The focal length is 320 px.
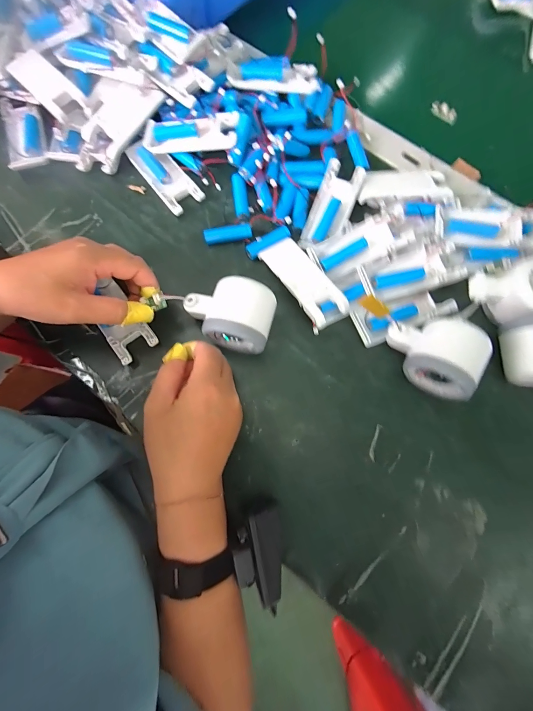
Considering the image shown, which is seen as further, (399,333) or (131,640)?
(399,333)

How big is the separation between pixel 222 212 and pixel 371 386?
251 millimetres

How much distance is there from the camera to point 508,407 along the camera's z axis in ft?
1.027

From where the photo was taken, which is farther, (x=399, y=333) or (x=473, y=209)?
(x=473, y=209)

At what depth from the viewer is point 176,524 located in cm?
23.9

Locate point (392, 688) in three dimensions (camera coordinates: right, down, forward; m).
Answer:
(0.281, 0.733, 0.746)

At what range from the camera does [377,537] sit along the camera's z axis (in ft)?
0.936

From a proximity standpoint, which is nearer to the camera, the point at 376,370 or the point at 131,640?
the point at 131,640

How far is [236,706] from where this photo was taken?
25.0cm

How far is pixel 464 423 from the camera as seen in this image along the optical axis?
1.022 ft

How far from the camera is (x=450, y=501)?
29.7 cm

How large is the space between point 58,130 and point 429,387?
47.1 cm

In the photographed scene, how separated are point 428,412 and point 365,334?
9.5cm

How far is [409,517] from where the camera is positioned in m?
0.292

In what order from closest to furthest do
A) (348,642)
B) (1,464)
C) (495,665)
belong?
(1,464), (495,665), (348,642)

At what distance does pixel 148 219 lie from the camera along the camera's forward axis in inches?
13.87

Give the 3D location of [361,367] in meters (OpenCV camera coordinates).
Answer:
(0.096, 0.011, 0.322)

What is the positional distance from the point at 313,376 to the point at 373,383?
2.35 inches

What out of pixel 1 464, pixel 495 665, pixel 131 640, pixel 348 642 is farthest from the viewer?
pixel 348 642

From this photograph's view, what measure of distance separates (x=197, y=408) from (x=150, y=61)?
38.4cm

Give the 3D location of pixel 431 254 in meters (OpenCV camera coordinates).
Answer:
(0.171, -0.105, 0.327)

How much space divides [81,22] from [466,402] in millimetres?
556

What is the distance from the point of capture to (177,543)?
0.784ft
